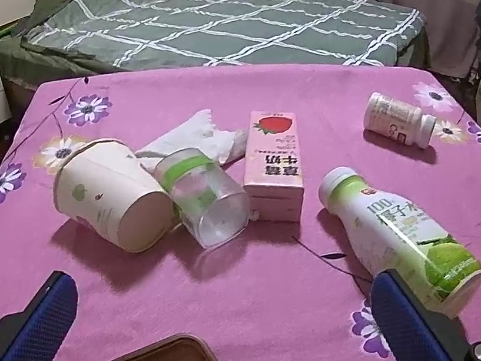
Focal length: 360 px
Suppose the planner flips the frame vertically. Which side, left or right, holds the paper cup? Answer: left
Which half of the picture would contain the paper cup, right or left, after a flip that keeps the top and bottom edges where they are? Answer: right
